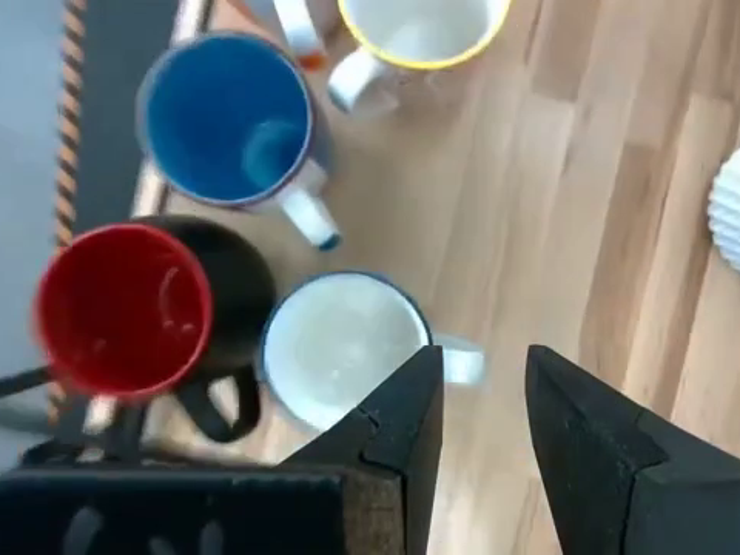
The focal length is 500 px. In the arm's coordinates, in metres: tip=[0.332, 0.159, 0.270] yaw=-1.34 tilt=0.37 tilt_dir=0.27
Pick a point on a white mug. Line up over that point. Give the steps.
White mug: pixel (347, 347)
Where the gripper would land: (465, 314)
Offset right in the picture ≈ -0.061 m
Offset up in the picture ≈ -0.009 m
Picture right, in the arm's axes = (cos(yaw), sin(yaw)) = (cos(-1.34), sin(-1.34)) = (0.229, -0.973)
Picture up, in the arm's axes = (-sin(yaw), cos(yaw)) = (0.973, 0.229)
Move = offset right × picture right + offset up × picture up = -0.061 × (0.229, -0.973) + (-0.009) × (0.973, 0.229) = (-0.023, 0.057) m
Goal = tip + move = (0.332, 0.159) + (-0.023, 0.057) = (0.309, 0.216) m
Distance to move = √((-0.023)² + 0.057²) = 0.061 m
Lined up to begin with (within 0.02 m)? 0.061 ≥ 0.02, so no
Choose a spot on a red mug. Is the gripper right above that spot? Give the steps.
Red mug: pixel (124, 310)
Where the gripper would land: (465, 314)
Offset right in the picture ≈ -0.196 m
Offset up in the picture ≈ 0.007 m
Picture right, in the arm's axes = (cos(yaw), sin(yaw)) = (cos(-1.34), sin(-1.34)) = (0.229, -0.973)
Picture up, in the arm's axes = (-sin(yaw), cos(yaw)) = (0.973, 0.229)
Move = offset right × picture right + offset up × picture up = -0.196 × (0.229, -0.973) + 0.007 × (0.973, 0.229) = (-0.038, 0.192) m
Goal = tip + move = (0.332, 0.159) + (-0.038, 0.192) = (0.294, 0.351) m
Distance to move = √((-0.038)² + 0.192²) = 0.196 m
Lined up (within 0.02 m)? 0.196 ≥ 0.02, so no
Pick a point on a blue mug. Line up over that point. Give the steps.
Blue mug: pixel (228, 117)
Where the gripper would land: (465, 314)
Offset right in the picture ≈ -0.147 m
Offset up in the picture ≈ 0.125 m
Picture right, in the arm's axes = (cos(yaw), sin(yaw)) = (cos(-1.34), sin(-1.34)) = (0.229, -0.973)
Picture up, in the arm's axes = (-sin(yaw), cos(yaw)) = (0.973, 0.229)
Move = offset right × picture right + offset up × picture up = -0.147 × (0.229, -0.973) + 0.125 × (0.973, 0.229) = (0.088, 0.172) m
Goal = tip + move = (0.332, 0.159) + (0.088, 0.172) = (0.420, 0.331) m
Distance to move = √(0.088² + 0.172²) = 0.193 m
Lined up to begin with (within 0.02 m)? 0.193 ≥ 0.02, so no
